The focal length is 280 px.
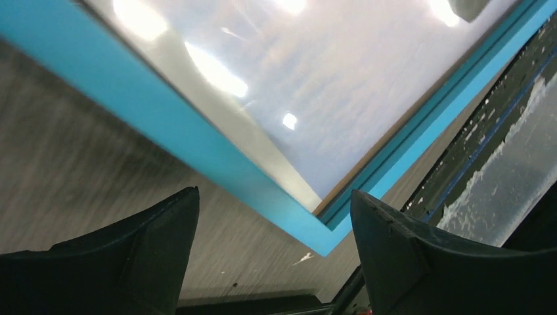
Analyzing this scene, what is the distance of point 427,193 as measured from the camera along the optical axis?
0.334 meters

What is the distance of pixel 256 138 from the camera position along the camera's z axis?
0.554 ft

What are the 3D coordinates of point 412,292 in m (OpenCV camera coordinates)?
(0.039, 0.039, 0.082)

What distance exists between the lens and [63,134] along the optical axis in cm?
11.9

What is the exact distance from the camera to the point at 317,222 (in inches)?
8.15

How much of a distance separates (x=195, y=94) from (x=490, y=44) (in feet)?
0.822

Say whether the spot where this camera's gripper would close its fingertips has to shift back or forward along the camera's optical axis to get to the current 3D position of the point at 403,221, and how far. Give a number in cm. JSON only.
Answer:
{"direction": "back", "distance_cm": 5.3}

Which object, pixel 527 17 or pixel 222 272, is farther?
pixel 527 17

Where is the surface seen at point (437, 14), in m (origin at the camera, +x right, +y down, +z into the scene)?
(0.110, -0.100, 0.194)

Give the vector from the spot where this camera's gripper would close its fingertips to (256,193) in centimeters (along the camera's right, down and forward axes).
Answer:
(-1.0, 0.2, 1.6)

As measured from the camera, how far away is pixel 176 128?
0.126 metres

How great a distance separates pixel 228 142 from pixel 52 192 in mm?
83

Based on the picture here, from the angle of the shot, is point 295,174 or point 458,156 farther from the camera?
point 458,156

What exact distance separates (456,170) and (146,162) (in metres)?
0.350

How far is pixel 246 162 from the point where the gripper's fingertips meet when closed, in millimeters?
22

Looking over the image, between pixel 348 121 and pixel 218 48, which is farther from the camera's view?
pixel 348 121

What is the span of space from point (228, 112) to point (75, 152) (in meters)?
0.073

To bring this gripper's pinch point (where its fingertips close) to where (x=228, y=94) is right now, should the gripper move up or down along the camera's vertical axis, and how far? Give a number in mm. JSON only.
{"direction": "up", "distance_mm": 51}

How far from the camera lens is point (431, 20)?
0.635 ft

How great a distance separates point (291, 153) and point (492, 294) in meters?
0.141

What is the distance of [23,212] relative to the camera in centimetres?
12.5

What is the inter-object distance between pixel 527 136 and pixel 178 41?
51.1 centimetres

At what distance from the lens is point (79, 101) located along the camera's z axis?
11.7cm

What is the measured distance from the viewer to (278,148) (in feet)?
0.594

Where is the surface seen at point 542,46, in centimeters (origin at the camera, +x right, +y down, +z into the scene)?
(29.3, -12.5, 31.3)

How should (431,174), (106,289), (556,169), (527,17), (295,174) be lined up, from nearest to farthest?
(106,289) → (295,174) → (527,17) → (431,174) → (556,169)

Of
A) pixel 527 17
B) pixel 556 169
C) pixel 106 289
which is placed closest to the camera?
pixel 106 289
